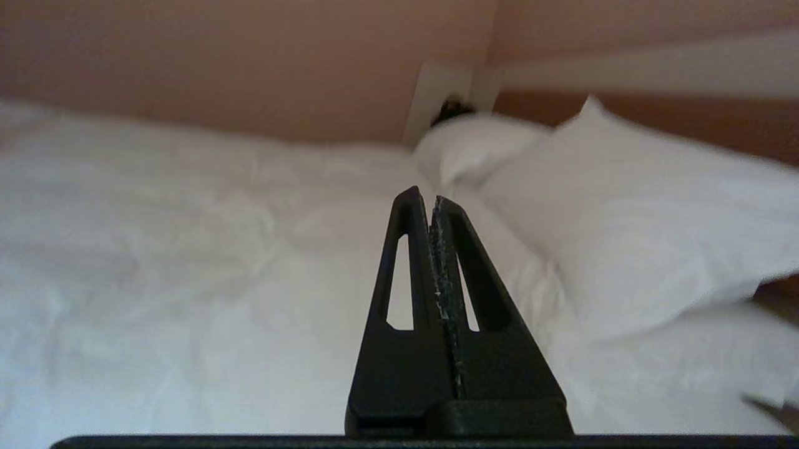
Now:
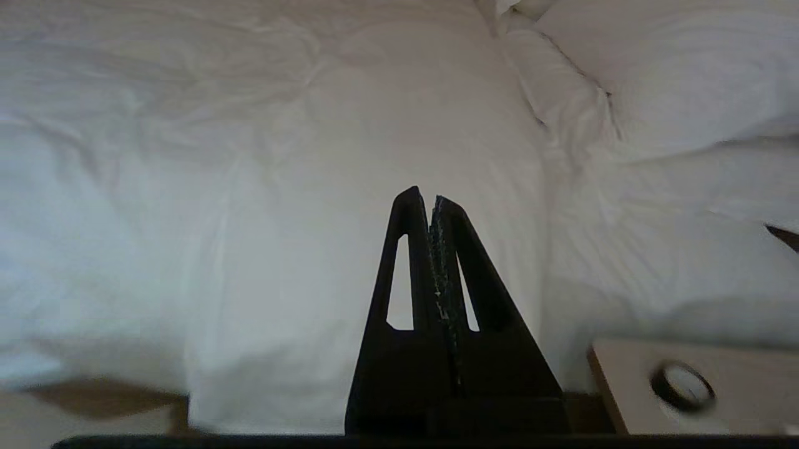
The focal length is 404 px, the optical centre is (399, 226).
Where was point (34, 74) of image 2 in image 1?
out of view
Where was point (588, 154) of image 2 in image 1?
[550, 334]
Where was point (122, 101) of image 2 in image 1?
[41, 305]
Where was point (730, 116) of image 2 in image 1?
[676, 293]
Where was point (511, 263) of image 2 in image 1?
out of view
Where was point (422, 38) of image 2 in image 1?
[375, 218]
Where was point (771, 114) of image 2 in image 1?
[712, 289]
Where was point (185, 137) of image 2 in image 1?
[109, 348]
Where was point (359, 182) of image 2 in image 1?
[307, 401]
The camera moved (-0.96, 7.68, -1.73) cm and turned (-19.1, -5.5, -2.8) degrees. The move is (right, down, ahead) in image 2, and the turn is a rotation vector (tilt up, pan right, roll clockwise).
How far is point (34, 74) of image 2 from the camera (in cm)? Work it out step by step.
Same point in image 1: out of view, so can't triangulate
Depth by eye ~ 57.3 cm
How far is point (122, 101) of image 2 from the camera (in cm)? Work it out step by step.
Same point in image 1: (41, 305)
Lens distortion: small
Corrected for the turn = (41, 305) rotated by (19.1, 5.5, 2.8) degrees = (106, 153)
Disparity in y = 153 - 101 = 52 px
Pixels from centre = 153 - 226 = -73 px
Depth = (focal length * move down - pixels from centre * move ahead) / disparity = (404 * 7.68 - (-73) * (-1.73)) / 52 = (3102.72 - 126.29) / 52 = 2976.43 / 52 = 57.2 cm
